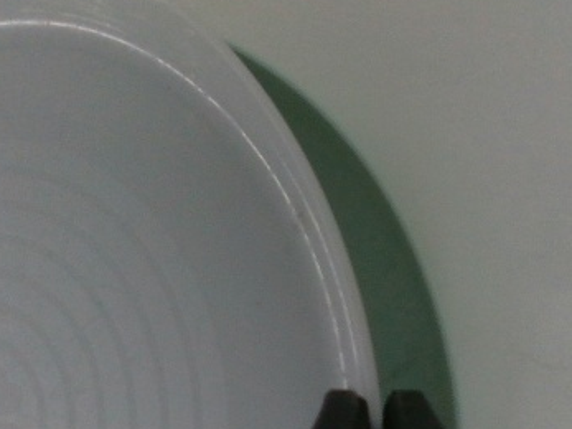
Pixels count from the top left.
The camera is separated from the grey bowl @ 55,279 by 160 mm.
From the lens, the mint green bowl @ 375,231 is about 158 mm away.
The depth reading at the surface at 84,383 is 156 mm.
